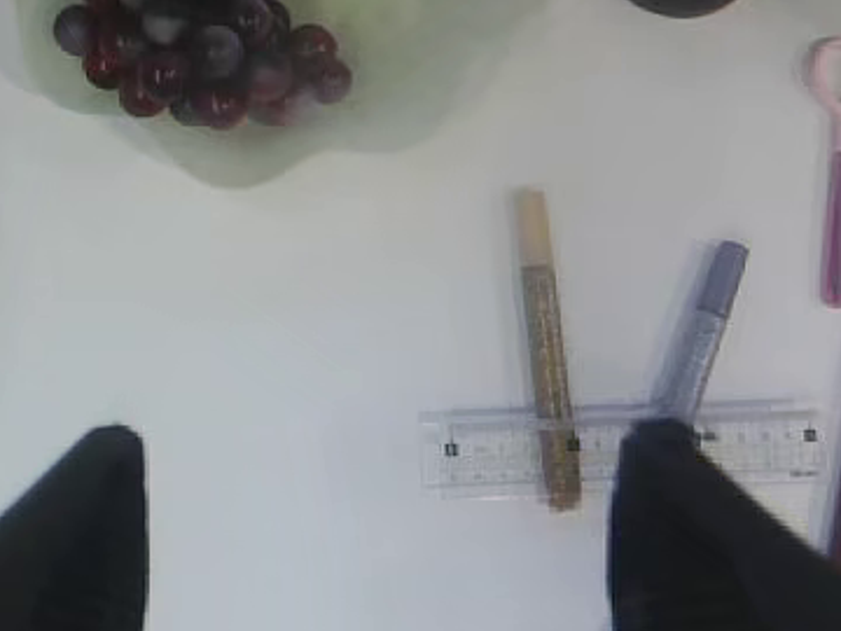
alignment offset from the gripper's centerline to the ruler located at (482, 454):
4.4 cm to the right / 18.7 cm down
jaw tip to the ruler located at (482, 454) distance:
34.8 cm
